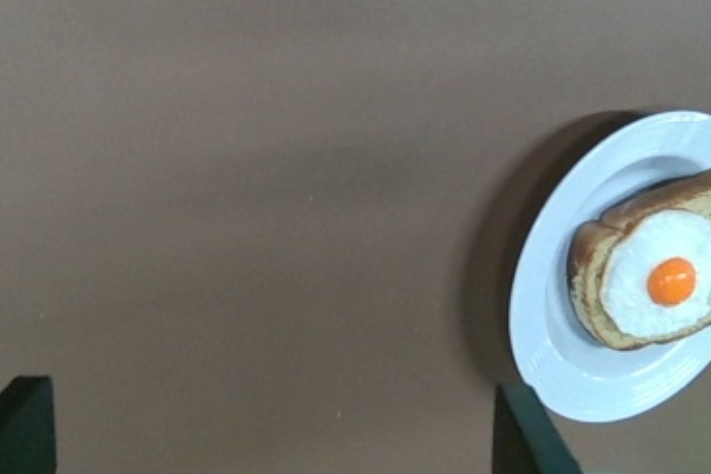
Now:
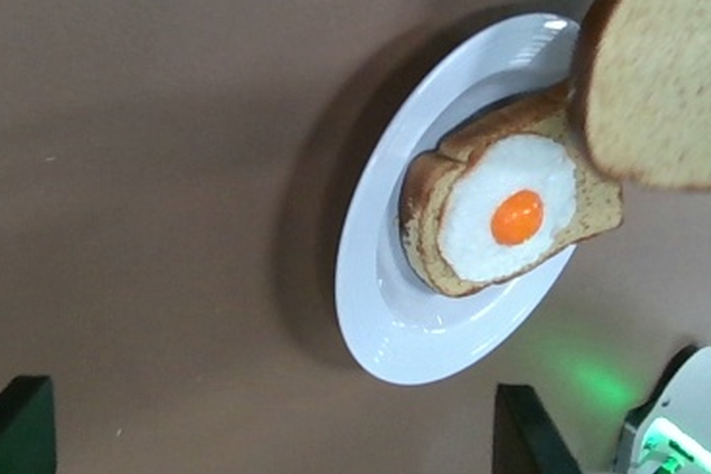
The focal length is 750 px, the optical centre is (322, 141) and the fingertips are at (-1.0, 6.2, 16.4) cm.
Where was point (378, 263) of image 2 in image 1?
[547, 310]
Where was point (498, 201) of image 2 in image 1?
[652, 265]
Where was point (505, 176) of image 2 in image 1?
[659, 244]
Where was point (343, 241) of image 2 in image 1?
[516, 286]
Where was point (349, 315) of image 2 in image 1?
[521, 346]
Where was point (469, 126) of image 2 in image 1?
[627, 202]
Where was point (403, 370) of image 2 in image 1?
[569, 406]
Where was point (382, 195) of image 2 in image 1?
[549, 253]
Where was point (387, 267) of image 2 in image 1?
[556, 316]
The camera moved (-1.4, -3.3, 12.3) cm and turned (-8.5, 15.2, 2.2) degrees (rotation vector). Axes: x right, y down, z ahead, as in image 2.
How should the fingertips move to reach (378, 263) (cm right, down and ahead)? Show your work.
Same point in image 1: (547, 310)
Lens distortion: small
Without the rotation = (547, 310) rotated by (8.5, -15.2, -2.2) degrees = (343, 186)
Parallax in y = 186 - 263 = -77 px
Pixels from centre = 186 - 141 = 45 px
Depth = (focal length * move down - pixels from centre * move ahead) / parallax = (750 * (-3.3) - 45 * 12.3) / (-77) = (-2475 - 553.5) / (-77) = -3028.5 / (-77) = 39.3 cm
Right of the camera = (x - centre x) * depth / focal length = (378 - 322) * 39.3 / 750 = 2.9 cm
Down from the camera = (y - centre y) * depth / focal length = (263 - 141) * 39.3 / 750 = 6.4 cm
Offset = (right, down, depth) - fingertips = (2.9, 6.4, 39.3) - (-1.0, 6.2, 16.4) = (3.9, 0.2, 22.9) cm
Is that point where the fingertips would close? no
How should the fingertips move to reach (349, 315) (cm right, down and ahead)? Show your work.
Same point in image 1: (521, 346)
Lens distortion: small
Without the rotation = (521, 346) rotated by (8.5, -15.2, -2.2) degrees = (320, 221)
Parallax in y = 221 - 315 = -94 px
Pixels from centre = 221 - 141 = 80 px
Depth = (focal length * move down - pixels from centre * move ahead) / parallax = (750 * (-3.3) - 80 * 12.3) / (-94) = (-2475 - 984) / (-94) = -3459 / (-94) = 36.8 cm
Right of the camera = (x - centre x) * depth / focal length = (349 - 322) * 36.8 / 750 = 1.3 cm
Down from the camera = (y - centre y) * depth / focal length = (315 - 141) * 36.8 / 750 = 8.5 cm
Offset = (right, down, depth) - fingertips = (1.3, 8.5, 36.8) - (-1.0, 6.2, 16.4) = (2.3, 2.3, 20.4) cm
Is that point where the fingertips would close? no
